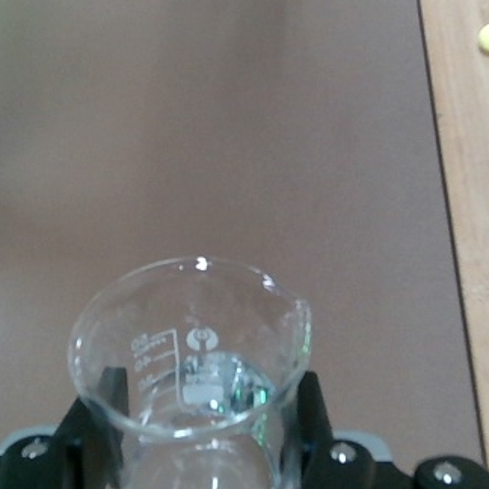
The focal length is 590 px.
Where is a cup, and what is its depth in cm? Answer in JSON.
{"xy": [207, 338], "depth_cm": 16.9}
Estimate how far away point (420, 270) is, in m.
0.323
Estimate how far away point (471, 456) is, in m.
0.274
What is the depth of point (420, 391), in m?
0.295
